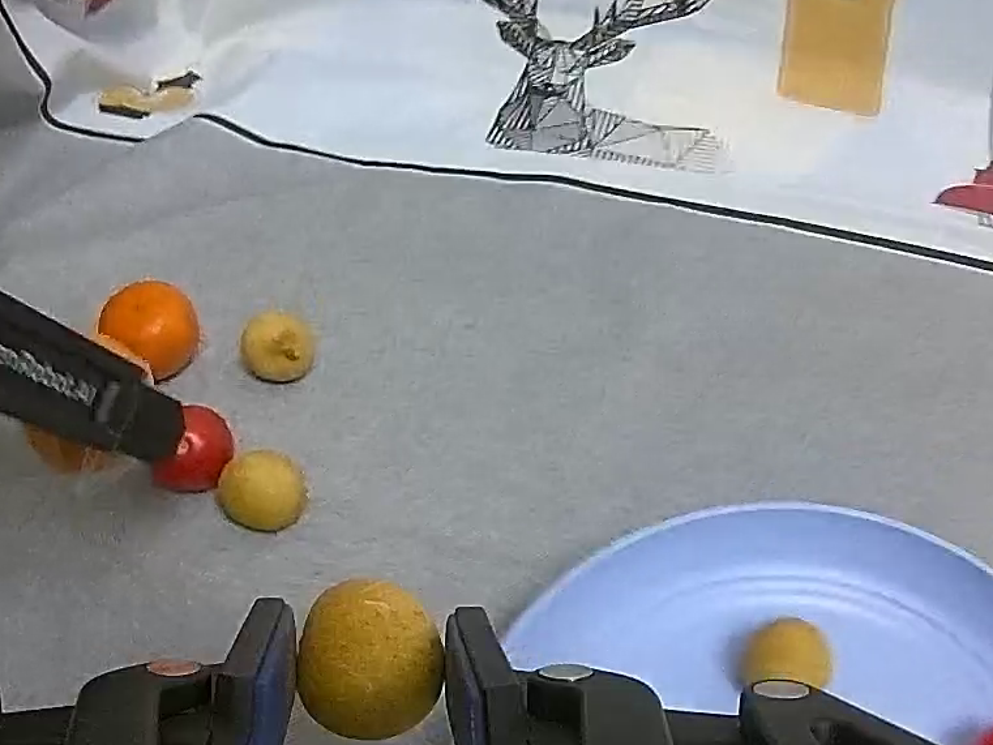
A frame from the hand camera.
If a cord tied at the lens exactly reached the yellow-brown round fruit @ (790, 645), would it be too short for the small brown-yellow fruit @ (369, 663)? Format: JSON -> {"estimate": "no"}
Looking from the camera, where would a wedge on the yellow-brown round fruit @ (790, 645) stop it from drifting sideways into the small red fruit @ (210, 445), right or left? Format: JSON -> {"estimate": "left"}
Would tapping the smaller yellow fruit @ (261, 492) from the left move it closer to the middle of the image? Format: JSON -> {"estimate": "yes"}
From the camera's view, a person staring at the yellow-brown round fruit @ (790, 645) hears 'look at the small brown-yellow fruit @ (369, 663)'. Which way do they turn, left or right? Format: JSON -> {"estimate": "left"}
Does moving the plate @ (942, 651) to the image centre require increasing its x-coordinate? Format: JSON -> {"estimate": "no"}
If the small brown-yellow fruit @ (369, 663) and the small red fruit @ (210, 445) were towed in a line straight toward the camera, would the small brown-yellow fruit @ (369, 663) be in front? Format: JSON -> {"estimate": "yes"}
